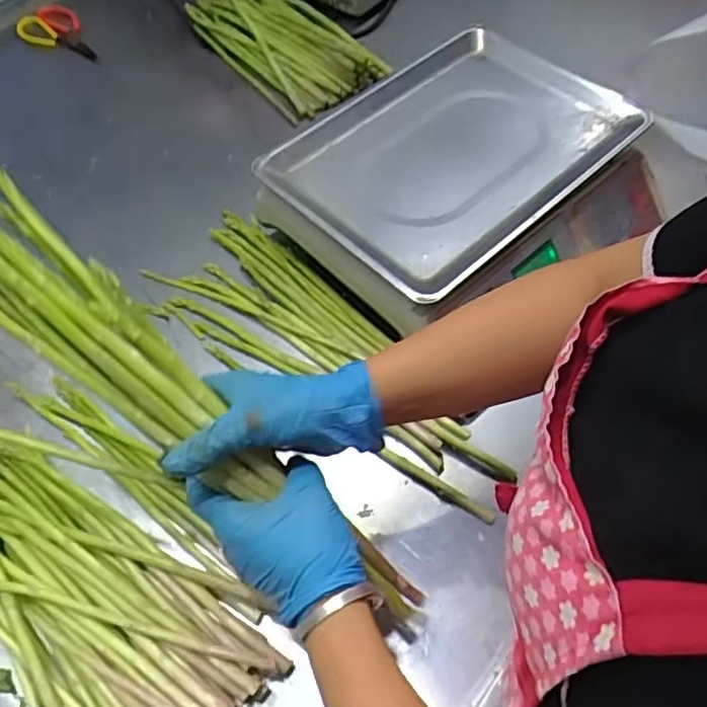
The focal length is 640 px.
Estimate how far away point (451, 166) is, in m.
0.627
